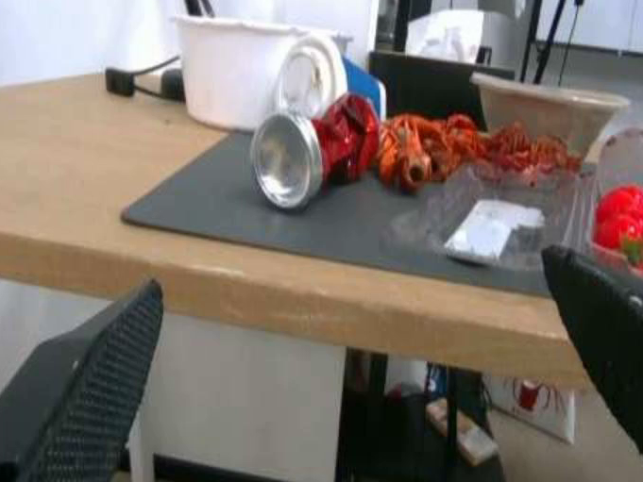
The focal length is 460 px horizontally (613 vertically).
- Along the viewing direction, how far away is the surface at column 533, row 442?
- 1343 mm.
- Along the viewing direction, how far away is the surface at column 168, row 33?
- 827 mm.
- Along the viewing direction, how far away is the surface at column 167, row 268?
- 229 mm.
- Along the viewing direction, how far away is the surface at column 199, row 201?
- 303 mm.
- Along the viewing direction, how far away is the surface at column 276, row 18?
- 791 mm.
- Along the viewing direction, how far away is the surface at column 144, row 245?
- 242 mm.
